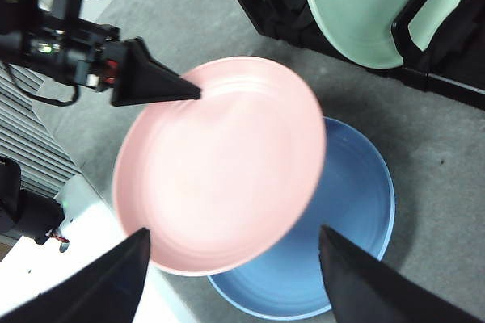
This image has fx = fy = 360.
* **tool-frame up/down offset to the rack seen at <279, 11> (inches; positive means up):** 2.8
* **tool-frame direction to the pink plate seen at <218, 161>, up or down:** down
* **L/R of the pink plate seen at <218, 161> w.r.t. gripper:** left
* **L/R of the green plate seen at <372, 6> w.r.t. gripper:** right
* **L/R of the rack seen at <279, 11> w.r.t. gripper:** right
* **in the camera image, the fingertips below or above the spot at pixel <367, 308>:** above
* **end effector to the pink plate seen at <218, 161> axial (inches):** 8.1
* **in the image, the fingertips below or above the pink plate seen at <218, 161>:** below
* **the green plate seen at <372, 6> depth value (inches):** 13.3
